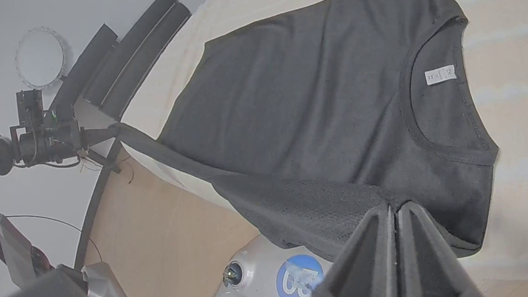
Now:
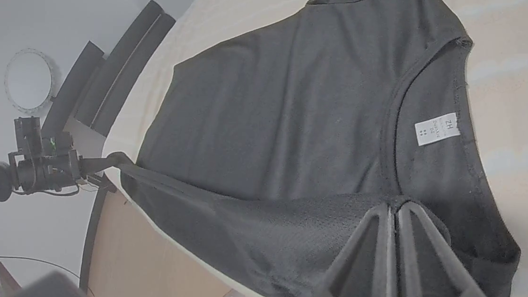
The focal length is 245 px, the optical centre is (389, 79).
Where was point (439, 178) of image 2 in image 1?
[442, 106]
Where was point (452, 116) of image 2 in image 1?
[451, 67]
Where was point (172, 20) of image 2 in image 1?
[187, 9]
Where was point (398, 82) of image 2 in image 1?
[412, 46]
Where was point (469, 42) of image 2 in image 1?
[465, 20]
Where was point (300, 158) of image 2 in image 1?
[335, 100]
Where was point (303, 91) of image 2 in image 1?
[336, 55]
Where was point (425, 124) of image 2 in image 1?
[432, 72]
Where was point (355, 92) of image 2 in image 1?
[379, 53]
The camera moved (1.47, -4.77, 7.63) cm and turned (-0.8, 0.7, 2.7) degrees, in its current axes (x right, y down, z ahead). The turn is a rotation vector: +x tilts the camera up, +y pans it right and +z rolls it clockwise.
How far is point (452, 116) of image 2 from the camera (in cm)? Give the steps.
Same point in image 1: (451, 67)
Lens distortion: small
Without the rotation = (451, 67) rotated by (0.8, -0.7, -2.7) degrees = (447, 61)
Shift in y = 61 - 116 = -55 px
Pixels from centre = 61 - 79 = -18 px
Depth = (focal length × move down - pixels from centre × move ahead) / shift = (245 × (-4.77) - (-18) × 7.63) / (-55) = (-1168.65 - (-137.34)) / (-55) = -1031.31 / (-55) = 18.8 cm
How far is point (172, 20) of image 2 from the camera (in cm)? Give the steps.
Same point in image 1: (187, 9)
Lens distortion: too large to triangulate
Depth ≈ 180.0 cm
